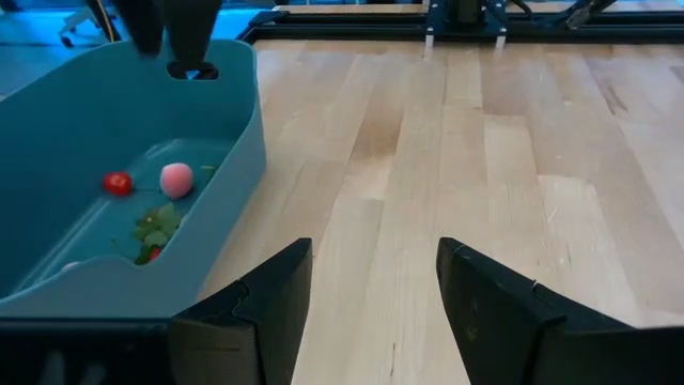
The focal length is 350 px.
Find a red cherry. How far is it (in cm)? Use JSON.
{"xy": [118, 182], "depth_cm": 34.7}
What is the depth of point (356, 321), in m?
0.248
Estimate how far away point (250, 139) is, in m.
0.308
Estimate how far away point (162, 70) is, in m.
0.358
